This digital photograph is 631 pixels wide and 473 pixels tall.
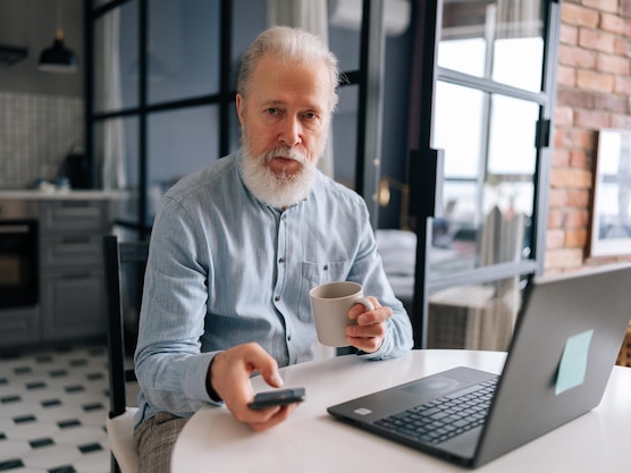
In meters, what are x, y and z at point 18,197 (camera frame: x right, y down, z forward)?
(-1.73, -0.22, 3.73)

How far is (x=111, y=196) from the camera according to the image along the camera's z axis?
406cm

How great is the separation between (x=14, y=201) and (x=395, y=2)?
379 cm

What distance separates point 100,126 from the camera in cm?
450

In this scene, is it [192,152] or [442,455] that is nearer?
[442,455]

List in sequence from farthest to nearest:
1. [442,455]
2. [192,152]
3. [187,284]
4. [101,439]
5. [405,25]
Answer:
[405,25]
[192,152]
[101,439]
[187,284]
[442,455]

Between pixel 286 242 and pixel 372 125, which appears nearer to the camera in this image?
pixel 286 242

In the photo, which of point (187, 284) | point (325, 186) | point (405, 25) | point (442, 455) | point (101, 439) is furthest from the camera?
point (405, 25)

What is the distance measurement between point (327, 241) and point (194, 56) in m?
2.23

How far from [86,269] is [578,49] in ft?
9.92

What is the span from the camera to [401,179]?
20.9 ft

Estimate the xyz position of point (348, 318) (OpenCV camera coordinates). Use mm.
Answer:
(59, 143, 1133)

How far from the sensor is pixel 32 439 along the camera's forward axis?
268 cm

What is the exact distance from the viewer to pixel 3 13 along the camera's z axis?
14.2 ft

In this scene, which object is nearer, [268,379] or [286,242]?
[268,379]

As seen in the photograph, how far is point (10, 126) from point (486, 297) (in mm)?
3518

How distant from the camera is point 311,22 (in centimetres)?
254

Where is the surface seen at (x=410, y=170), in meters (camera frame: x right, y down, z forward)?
(0.28, -0.20, 1.92)

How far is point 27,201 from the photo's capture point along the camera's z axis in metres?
3.77

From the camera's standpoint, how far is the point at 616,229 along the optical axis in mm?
2801

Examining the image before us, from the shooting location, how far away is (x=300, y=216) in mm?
1470

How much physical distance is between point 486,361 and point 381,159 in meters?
4.99

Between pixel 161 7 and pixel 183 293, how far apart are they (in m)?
2.95
